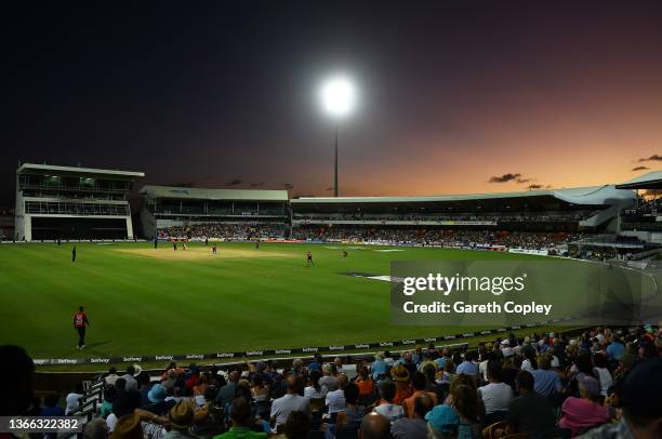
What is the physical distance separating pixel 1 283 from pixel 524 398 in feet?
119

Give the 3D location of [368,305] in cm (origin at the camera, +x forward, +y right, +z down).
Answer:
(2584, 217, 499)

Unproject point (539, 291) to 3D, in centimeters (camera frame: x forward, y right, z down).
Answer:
(3127, 1463, 505)

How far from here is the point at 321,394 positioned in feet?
31.2

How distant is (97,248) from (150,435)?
69.3m

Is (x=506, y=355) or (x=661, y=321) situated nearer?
(x=506, y=355)

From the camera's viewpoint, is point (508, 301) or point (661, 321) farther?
point (508, 301)

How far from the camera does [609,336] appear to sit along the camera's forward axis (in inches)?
585

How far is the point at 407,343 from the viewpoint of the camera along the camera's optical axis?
1869cm

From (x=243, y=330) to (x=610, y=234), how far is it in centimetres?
6653

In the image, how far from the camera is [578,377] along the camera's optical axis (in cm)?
732

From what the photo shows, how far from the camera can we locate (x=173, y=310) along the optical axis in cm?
2366

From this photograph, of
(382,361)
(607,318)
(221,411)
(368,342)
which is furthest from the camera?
(607,318)

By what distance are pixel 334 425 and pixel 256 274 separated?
31675mm

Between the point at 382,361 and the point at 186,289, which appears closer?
the point at 382,361

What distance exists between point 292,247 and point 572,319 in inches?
2319

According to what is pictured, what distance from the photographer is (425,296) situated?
2716 centimetres

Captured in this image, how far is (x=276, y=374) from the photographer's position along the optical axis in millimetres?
11461

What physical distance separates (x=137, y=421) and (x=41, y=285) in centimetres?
3253

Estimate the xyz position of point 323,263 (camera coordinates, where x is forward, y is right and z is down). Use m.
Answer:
(48.22, -0.76, 4.75)

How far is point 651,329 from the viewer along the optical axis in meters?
16.8

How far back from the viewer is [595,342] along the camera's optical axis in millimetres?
13898

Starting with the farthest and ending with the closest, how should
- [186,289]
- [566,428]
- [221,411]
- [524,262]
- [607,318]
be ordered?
[524,262] → [186,289] → [607,318] → [221,411] → [566,428]
